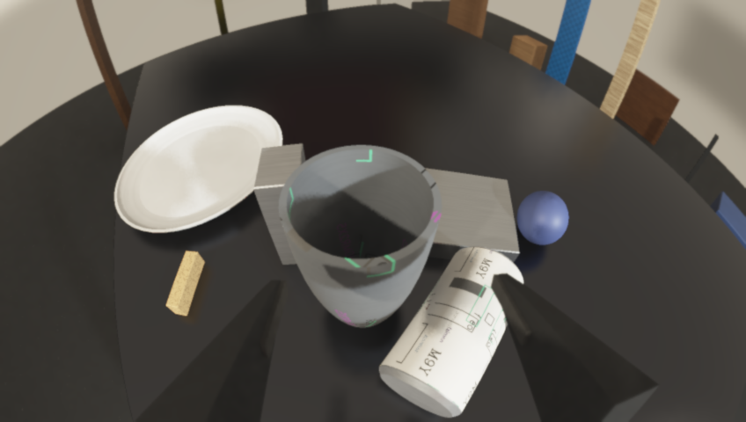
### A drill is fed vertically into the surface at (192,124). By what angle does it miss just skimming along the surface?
68°

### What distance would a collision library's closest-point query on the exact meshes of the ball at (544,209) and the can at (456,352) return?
69 mm

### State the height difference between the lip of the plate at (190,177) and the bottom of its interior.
15 mm

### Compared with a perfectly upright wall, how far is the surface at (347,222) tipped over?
6°

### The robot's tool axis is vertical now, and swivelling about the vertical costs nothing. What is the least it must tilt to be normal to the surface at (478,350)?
33°

